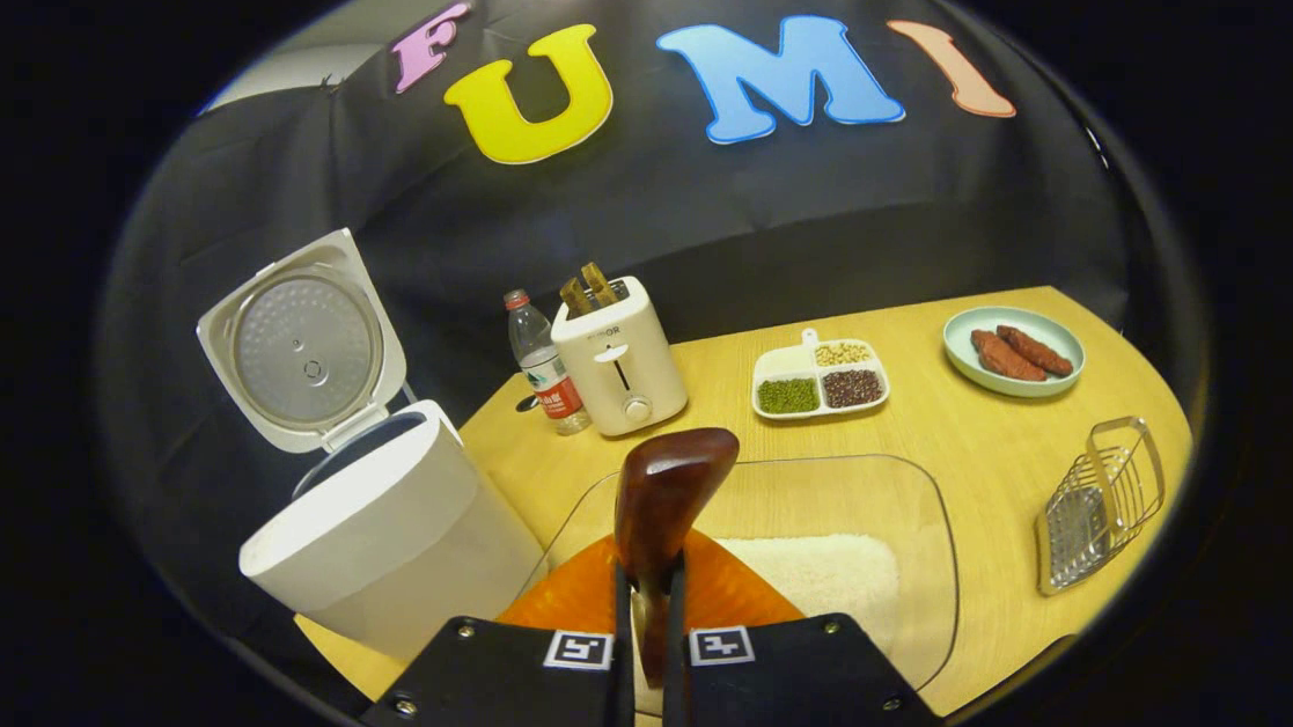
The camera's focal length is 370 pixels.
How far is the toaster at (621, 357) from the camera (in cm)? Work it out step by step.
Real size ≈ 11.9 cm
Edge pixels: (572, 379), (664, 338)
Size in the image = sqrt((664 - 572)^2 + (379 - 338)^2) = 101 px
Depth = focal length * real size / size in the image = 370 * 11.9 / 101 = 43.6 cm
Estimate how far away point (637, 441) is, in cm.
45.7
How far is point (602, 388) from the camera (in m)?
0.433
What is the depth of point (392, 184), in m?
0.588
